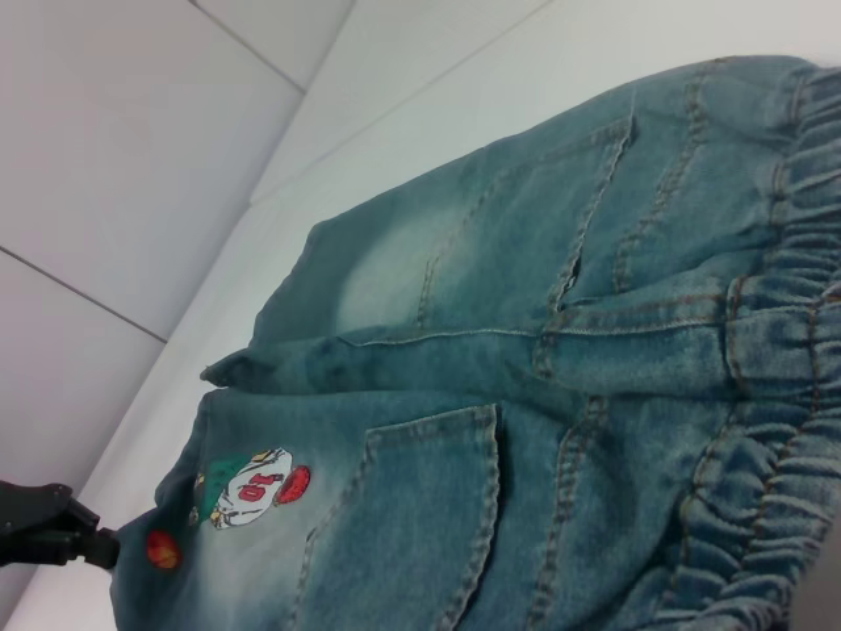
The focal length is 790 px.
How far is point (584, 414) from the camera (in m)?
0.278
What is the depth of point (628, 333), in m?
0.276
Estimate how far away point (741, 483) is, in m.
0.221
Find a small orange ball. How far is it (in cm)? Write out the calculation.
Pixel: (162, 548)
Edges: (164, 531), (164, 568)
Apparent span = 568 - 531 = 37 px
True span ≈ 2.3 cm
Distance = focal length · true span / apparent span = 790 · 2.3 / 37 = 49.1 cm
